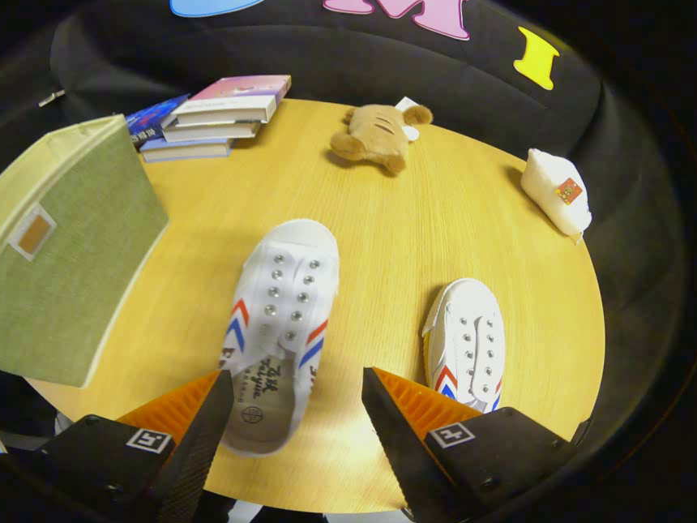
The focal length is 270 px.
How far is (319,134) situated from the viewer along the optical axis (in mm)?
447

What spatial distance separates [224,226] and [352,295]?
0.563 feet

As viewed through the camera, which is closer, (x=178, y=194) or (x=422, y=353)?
(x=422, y=353)

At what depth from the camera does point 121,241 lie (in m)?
0.190

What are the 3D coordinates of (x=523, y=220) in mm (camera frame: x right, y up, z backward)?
(320, 84, -400)

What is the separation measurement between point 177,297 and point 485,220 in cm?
42.4

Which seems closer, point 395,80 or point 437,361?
point 437,361

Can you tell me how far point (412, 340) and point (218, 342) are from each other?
6.93 inches

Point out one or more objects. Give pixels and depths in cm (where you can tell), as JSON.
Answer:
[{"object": "round wooden table", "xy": [389, 210], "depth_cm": 34.1}, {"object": "green fabric storage box", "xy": [57, 267]}, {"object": "white pouch", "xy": [558, 190]}, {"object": "brown plush toy", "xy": [379, 137], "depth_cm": 35.6}]

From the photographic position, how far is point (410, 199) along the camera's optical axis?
0.364 m

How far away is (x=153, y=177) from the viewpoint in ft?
1.062

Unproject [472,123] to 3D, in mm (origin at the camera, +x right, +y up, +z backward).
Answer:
(374, 441, -601)

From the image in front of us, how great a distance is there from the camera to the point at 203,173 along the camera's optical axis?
341 millimetres

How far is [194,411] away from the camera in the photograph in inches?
3.15

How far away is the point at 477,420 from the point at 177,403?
0.124m

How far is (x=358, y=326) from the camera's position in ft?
0.773

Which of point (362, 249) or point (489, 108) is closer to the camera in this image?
point (362, 249)

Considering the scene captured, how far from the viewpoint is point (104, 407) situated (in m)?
0.130
